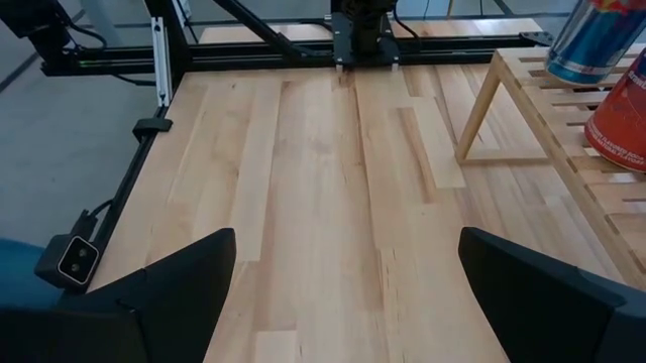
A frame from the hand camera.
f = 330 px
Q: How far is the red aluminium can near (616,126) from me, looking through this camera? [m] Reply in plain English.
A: From the look of it, the red aluminium can near (616,126) is 0.232 m from the camera.
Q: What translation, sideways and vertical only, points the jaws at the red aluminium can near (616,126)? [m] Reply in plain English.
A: To point right at the red aluminium can near (616,126), I need to shift 0.202 m to the right and 0.013 m up.
